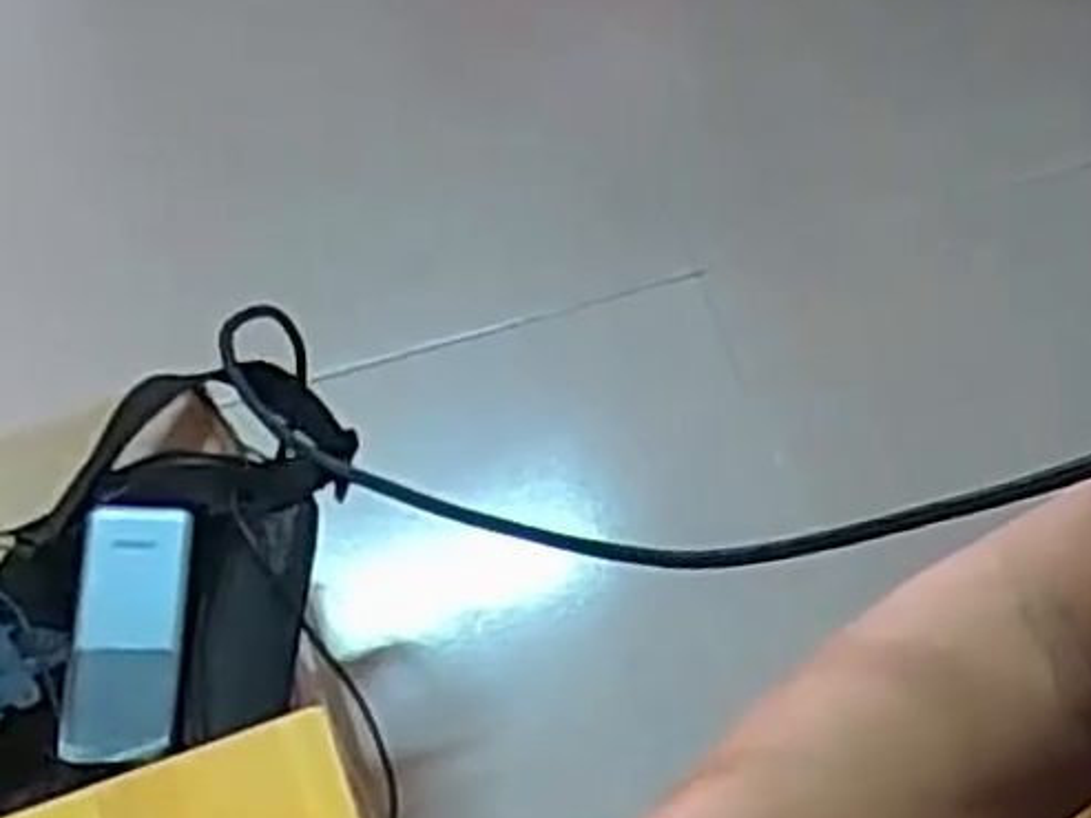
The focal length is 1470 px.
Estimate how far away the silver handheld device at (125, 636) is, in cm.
71.9
